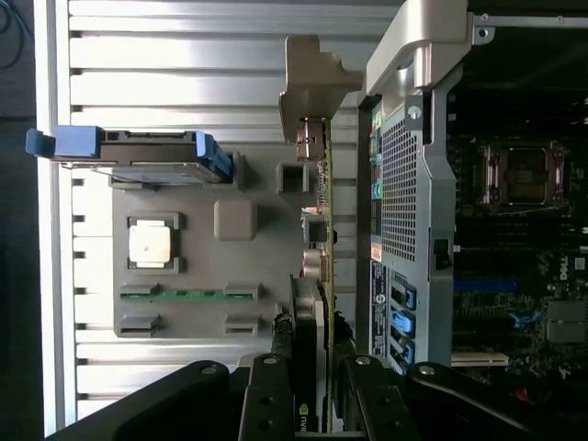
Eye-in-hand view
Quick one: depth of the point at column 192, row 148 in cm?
24.2
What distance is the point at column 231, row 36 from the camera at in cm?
39.3
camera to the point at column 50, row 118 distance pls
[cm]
39.1
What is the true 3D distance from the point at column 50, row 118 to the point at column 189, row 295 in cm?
24.6
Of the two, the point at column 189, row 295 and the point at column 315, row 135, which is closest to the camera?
point at column 315, row 135
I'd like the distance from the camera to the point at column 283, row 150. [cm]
39.7
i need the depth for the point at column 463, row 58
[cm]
23.8
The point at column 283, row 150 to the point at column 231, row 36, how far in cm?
13.7
